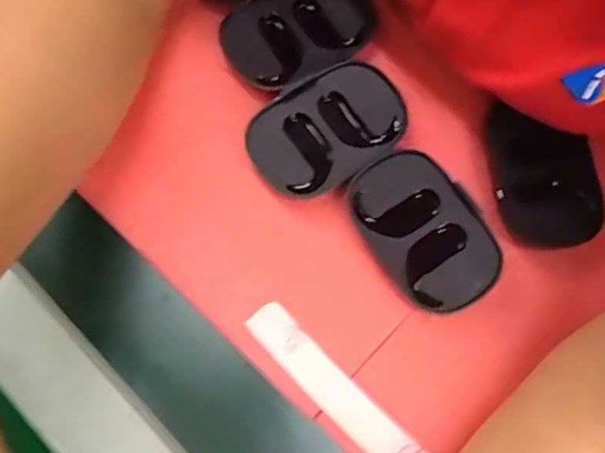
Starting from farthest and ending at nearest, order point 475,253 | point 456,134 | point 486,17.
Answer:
point 456,134 > point 475,253 > point 486,17

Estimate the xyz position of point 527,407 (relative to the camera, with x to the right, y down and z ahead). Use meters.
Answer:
(0.099, 0.080, 0.249)

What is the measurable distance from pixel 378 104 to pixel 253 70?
0.237ft

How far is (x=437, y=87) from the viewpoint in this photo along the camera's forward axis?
1.089ft

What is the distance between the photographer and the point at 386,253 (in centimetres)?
30.5

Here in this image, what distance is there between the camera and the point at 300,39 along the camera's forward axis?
0.33 m

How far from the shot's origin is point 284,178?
31.0 cm

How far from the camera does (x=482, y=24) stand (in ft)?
0.83

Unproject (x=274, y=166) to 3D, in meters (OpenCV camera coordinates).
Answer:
(-0.015, -0.032, 0.311)

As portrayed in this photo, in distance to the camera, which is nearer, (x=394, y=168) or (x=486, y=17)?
(x=486, y=17)

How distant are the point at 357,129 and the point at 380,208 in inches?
1.82

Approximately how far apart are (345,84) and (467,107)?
7.2 centimetres

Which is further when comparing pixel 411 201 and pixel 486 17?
pixel 411 201

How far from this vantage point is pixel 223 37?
328 millimetres

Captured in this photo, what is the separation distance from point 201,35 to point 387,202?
0.14m

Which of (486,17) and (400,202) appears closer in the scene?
(486,17)

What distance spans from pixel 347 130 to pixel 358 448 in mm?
166

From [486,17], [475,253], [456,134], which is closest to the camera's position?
[486,17]

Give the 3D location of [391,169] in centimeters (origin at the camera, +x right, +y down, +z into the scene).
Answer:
(4.8, -3.1, 31.0)

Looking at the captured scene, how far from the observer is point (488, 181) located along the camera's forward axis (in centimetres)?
32.0

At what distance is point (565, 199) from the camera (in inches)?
12.03

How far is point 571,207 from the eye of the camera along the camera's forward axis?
30.4 centimetres
